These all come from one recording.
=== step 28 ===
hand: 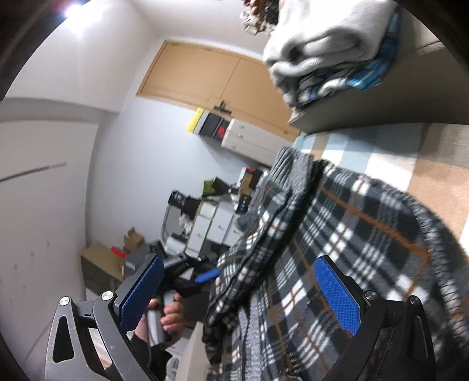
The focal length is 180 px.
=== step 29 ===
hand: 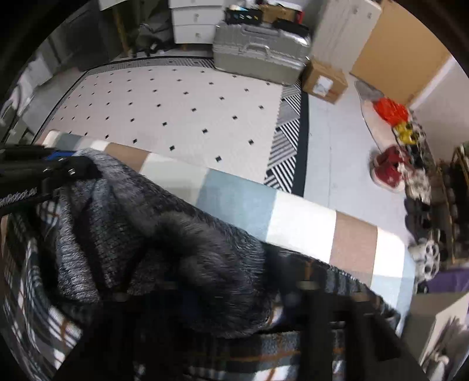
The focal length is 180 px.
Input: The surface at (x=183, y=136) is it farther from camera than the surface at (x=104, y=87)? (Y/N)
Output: N
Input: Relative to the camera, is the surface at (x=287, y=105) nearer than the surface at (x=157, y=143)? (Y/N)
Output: N
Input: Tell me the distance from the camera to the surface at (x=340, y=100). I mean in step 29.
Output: It's about 0.86 m away.
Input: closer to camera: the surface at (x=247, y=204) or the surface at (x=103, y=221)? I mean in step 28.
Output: The surface at (x=247, y=204) is closest.
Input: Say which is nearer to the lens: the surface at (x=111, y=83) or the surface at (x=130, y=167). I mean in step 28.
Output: The surface at (x=111, y=83) is nearer.
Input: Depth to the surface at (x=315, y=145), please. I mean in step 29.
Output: Looks like 0.70 m.
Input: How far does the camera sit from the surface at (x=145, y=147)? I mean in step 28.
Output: Roughly 2.00 m.
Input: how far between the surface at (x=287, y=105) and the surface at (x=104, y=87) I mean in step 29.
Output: Looks like 1.15 m.
